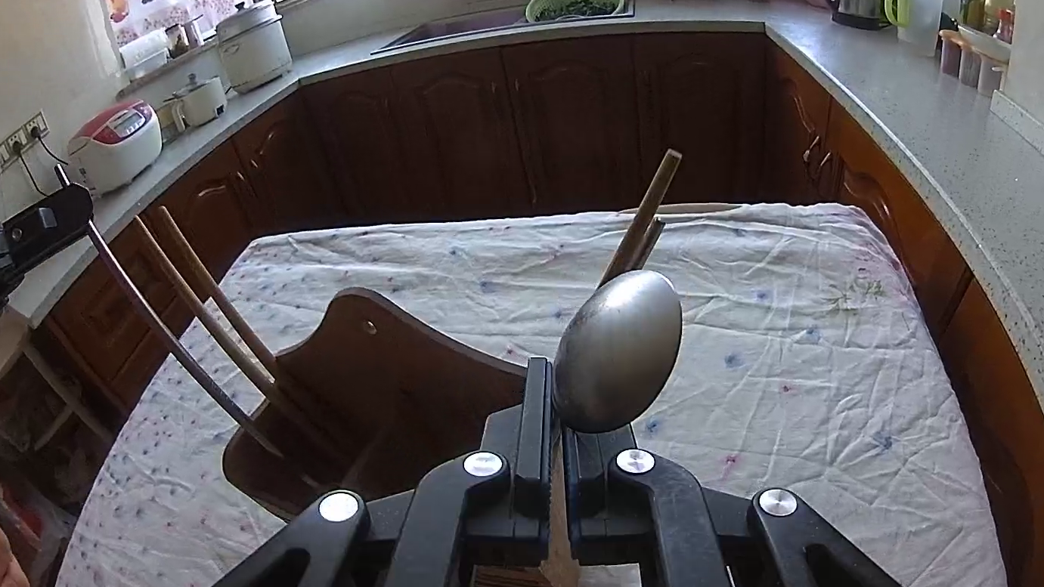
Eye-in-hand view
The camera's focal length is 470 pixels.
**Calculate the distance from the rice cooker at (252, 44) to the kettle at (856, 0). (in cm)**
Straight line: 194.2 cm.

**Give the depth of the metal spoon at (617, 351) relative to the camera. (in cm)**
It's roughly 8.5 cm from the lens.

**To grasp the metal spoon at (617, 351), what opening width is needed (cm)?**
Just about 2.2 cm.

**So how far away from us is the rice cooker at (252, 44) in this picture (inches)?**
That's 51.2 in.

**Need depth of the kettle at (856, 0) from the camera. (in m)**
I'd estimate 0.926 m.

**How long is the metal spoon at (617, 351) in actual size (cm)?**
Best guess, 3.6 cm.

